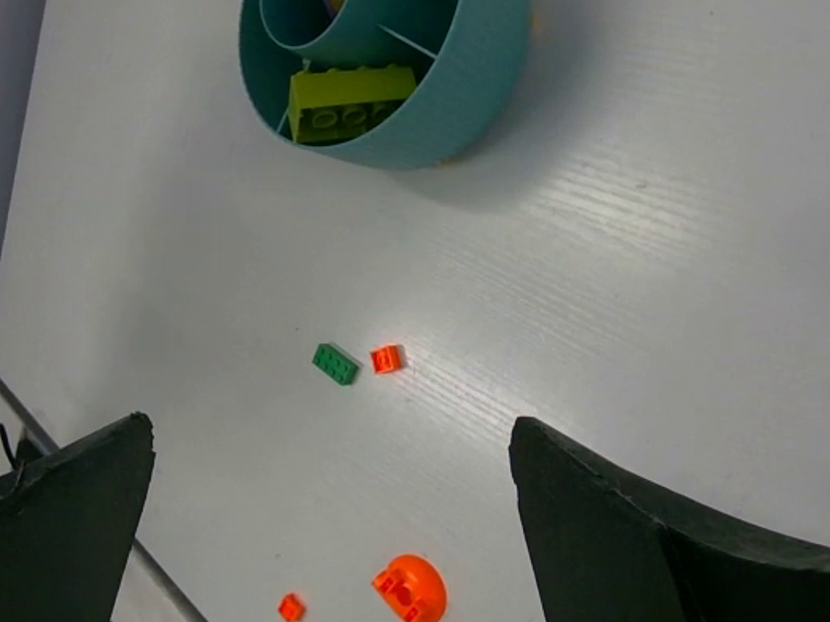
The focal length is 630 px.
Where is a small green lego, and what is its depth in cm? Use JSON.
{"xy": [333, 361], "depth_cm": 43.7}
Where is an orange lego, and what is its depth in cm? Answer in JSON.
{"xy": [411, 584], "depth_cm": 40.4}
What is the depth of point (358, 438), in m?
0.436
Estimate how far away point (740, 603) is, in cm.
6.0
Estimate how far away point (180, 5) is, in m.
0.539
